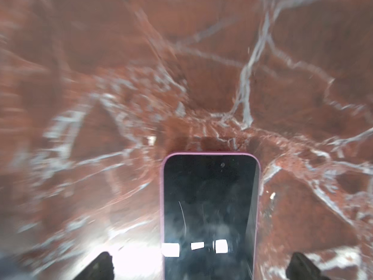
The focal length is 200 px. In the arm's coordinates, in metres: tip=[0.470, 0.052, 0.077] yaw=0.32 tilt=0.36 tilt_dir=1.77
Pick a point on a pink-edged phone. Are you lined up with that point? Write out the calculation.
Pink-edged phone: pixel (209, 233)
Spot straight below the gripper: (192, 210)
Gap right in the image ≈ 0.012 m
Gap up in the image ≈ -0.018 m
Image right, in the arm's axes = (cos(yaw), sin(yaw)) = (cos(0.32), sin(0.32)) = (0.949, 0.315)
Image up, in the arm's axes = (-sin(yaw), cos(yaw)) = (-0.315, 0.949)
Move = gap right × image right + gap up × image up = 0.012 × (0.949, 0.315) + (-0.018) × (-0.315, 0.949) = (0.017, -0.013) m
Goal = tip + move = (0.470, 0.052) + (0.017, -0.013) = (0.487, 0.039) m
Distance to move = √(0.017² + (-0.013)²) = 0.021 m
Lined up (within 0.02 m)? 0.021 ≥ 0.02, so no
